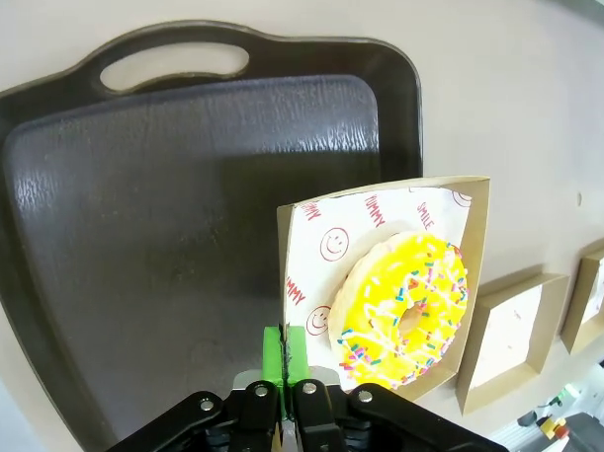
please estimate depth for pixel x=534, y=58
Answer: 10.1 inches.
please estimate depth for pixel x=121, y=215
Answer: 8.1 inches.
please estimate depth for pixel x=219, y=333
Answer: 9.8 inches.
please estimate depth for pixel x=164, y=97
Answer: 7.7 inches.
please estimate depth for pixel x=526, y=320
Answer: 13.7 inches.
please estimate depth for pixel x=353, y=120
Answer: 9.1 inches.
